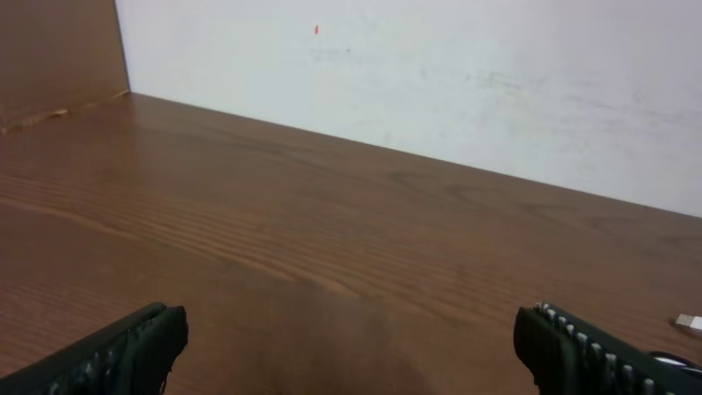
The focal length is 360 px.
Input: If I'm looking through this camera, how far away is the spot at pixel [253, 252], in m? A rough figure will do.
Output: 0.35 m
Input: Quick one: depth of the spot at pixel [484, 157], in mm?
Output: 594 mm
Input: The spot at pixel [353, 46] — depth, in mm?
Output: 553 mm
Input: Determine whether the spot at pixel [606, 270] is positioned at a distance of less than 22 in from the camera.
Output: yes
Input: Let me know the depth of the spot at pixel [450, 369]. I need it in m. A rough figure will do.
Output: 0.27 m
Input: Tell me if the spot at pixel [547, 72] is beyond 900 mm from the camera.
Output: no
